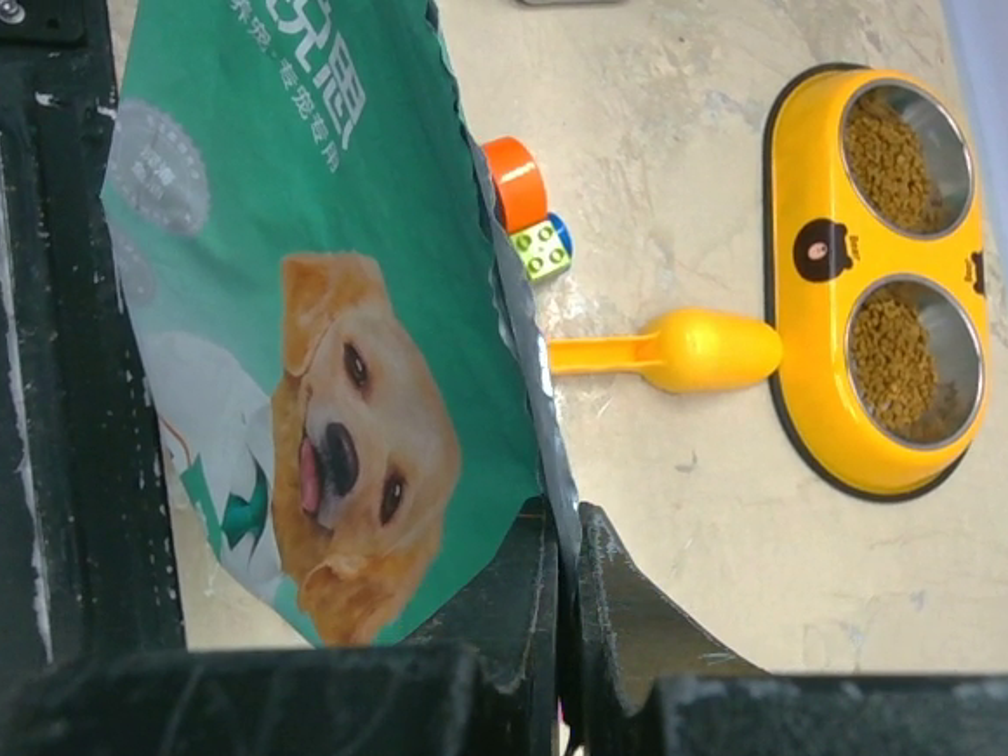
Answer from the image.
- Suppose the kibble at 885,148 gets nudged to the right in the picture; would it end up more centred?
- no
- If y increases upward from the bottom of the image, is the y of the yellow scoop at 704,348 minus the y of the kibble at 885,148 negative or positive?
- negative
